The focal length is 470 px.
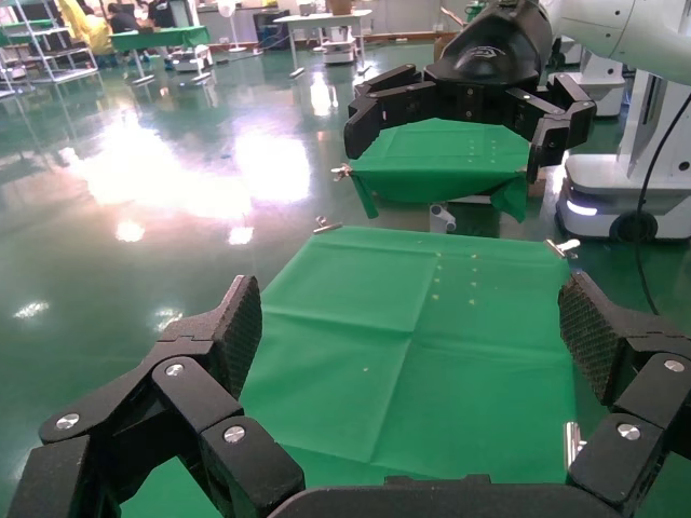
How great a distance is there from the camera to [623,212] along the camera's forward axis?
6.831 ft

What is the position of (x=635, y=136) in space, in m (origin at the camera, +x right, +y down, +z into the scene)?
(1.275, -0.540, 1.970)

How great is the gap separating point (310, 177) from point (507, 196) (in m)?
1.92

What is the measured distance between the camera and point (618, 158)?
2.18 m

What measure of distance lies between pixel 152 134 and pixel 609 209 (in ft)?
11.79

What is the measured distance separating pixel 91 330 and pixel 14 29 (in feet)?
18.32

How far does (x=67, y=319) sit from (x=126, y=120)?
9.913 ft

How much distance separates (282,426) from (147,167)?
3231mm

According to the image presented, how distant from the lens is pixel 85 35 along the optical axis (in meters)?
6.02

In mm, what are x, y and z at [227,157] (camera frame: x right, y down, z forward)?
(-873, -762, 3590)

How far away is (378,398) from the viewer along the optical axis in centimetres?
70.9

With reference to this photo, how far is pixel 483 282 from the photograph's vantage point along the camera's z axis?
3.077ft

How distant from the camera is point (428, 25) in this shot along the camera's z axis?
21.466ft

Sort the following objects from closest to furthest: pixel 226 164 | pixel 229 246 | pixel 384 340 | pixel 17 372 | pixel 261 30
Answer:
pixel 384 340 → pixel 17 372 → pixel 229 246 → pixel 226 164 → pixel 261 30

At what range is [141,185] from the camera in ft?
10.54

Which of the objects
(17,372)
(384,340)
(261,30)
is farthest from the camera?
(261,30)

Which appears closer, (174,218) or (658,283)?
(658,283)

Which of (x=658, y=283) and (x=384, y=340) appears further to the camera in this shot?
(x=658, y=283)

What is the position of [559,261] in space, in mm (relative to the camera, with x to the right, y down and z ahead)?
(457, 6, 968)

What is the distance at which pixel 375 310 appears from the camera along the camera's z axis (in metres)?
0.89

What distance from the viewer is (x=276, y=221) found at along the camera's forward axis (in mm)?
2712

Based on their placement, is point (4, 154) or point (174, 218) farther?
point (4, 154)

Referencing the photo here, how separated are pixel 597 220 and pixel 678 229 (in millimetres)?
362
